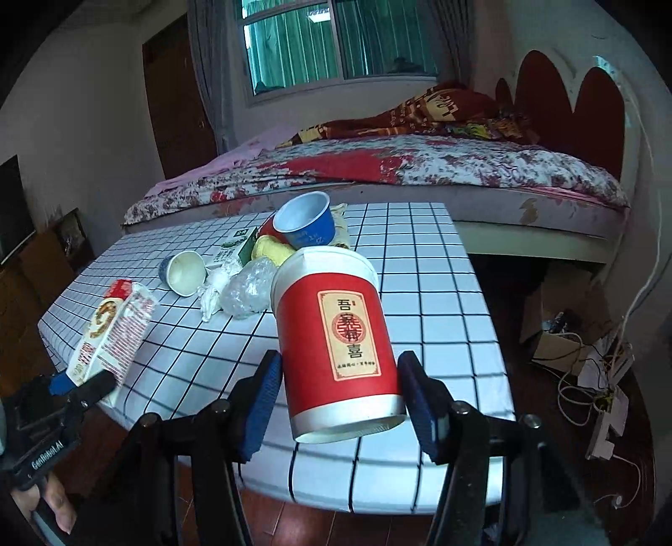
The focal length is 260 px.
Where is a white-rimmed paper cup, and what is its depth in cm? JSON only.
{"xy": [339, 366], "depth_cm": 9.3}
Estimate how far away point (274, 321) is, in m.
0.291
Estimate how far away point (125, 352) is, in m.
0.152
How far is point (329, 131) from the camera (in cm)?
121.8
